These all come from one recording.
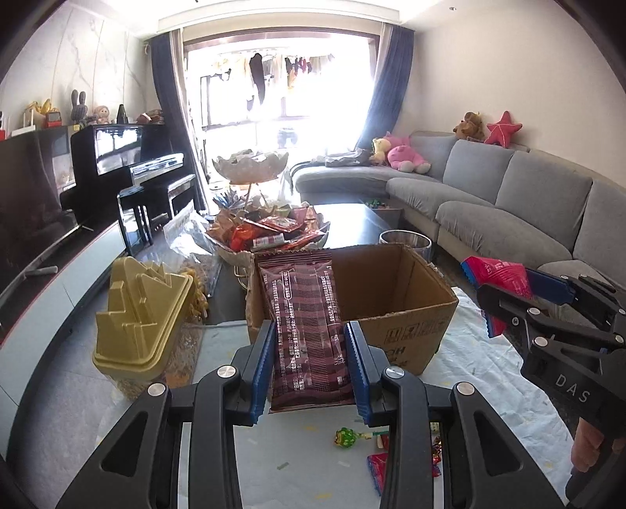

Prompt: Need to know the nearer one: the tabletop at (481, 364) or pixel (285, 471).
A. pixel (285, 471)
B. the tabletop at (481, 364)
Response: A.

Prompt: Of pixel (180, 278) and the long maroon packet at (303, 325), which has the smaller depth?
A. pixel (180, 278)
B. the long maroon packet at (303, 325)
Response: B.

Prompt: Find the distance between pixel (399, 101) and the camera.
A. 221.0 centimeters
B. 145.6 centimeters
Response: A.

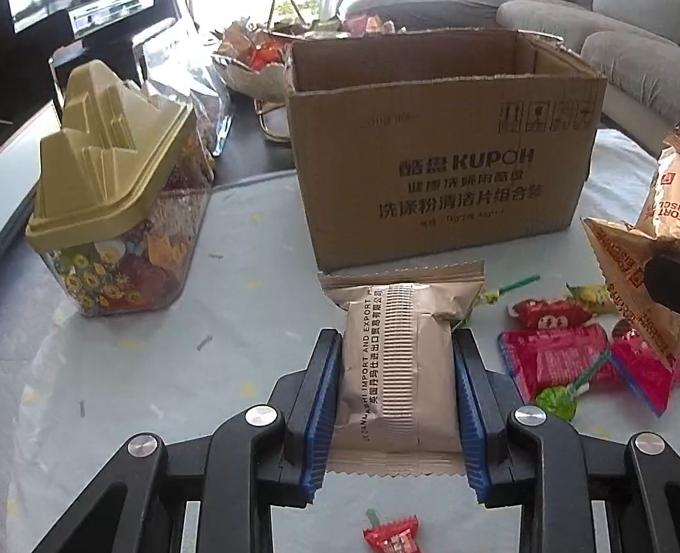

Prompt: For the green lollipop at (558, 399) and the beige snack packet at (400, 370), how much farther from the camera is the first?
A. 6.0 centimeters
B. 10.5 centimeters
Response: B.

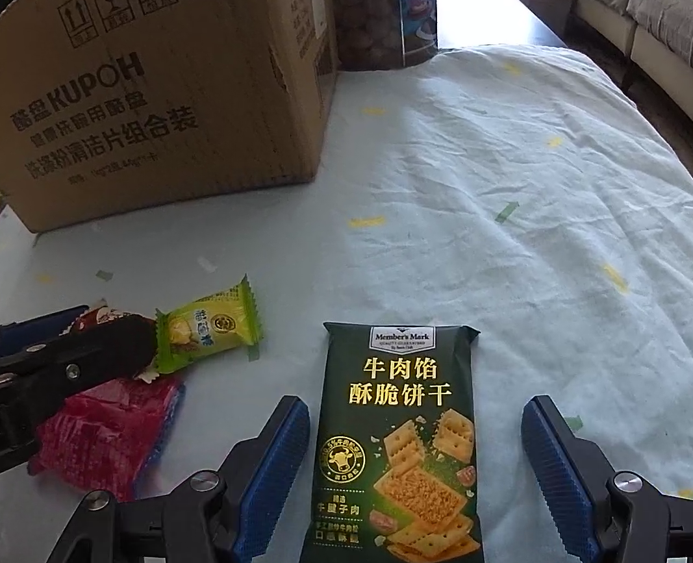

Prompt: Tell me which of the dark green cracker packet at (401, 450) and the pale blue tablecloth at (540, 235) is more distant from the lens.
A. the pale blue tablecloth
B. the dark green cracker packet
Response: A.

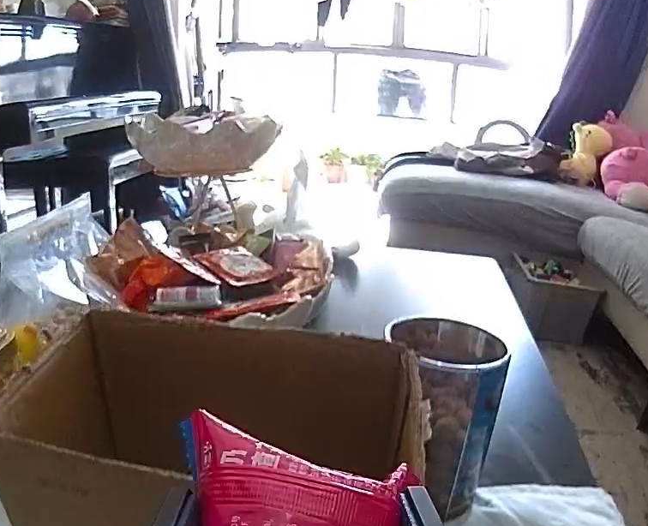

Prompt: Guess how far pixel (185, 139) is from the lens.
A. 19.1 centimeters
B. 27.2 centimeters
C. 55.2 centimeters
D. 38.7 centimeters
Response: C.

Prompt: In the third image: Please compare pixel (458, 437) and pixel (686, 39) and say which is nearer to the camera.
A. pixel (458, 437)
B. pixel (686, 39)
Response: A.

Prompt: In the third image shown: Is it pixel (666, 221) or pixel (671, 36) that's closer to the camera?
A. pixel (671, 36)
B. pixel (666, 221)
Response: B.

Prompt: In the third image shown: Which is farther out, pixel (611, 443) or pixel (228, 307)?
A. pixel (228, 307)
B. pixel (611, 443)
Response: A.

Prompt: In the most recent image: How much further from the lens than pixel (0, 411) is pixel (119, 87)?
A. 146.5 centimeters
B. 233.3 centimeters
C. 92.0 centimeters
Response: B.

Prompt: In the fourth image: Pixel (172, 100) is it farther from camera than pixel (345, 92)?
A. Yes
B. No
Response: B.

